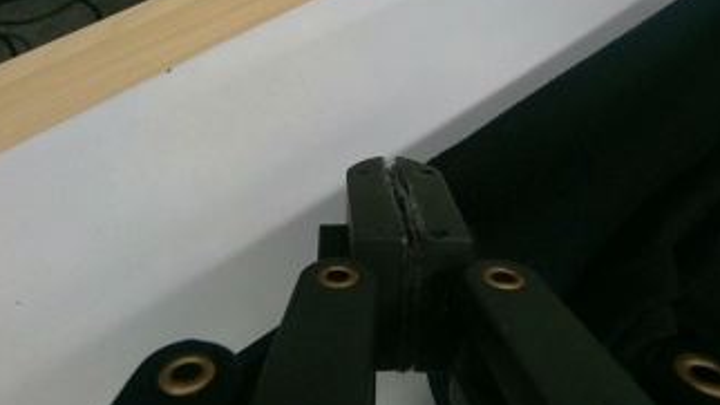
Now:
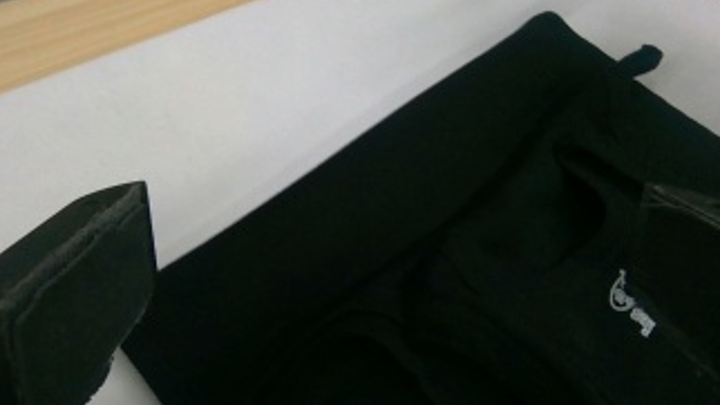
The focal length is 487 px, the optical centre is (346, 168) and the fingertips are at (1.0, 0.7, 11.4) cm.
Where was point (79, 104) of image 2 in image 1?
[238, 70]
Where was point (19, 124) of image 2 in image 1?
[195, 87]
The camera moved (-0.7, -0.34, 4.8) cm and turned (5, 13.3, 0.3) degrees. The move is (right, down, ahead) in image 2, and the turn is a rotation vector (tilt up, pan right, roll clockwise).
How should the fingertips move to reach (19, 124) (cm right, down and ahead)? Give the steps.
Same point in image 1: (195, 87)
Lens distortion: small
Corrected for the turn = (195, 87) rotated by (-5, -13.3, -0.3) degrees = (61, 125)
Disparity in x = 61 - 19 = 42 px
Pixels from centre = 61 - 346 = -285 px
Depth = (focal length * move right - pixels from centre * move ahead) / disparity = (487 * (-0.7) - (-285) * 4.8) / 42 = (-340.9 - (-1368)) / 42 = 1027.1 / 42 = 24.5 cm
Right of the camera ~ -16.7 cm
Down from the camera ~ -2.2 cm
Offset = (right, down, depth) - fingertips = (-16.7, -2.2, 24.5) - (1.0, 0.7, 11.4) = (-17.7, -2.9, 13.1) cm
Between the fingers? no
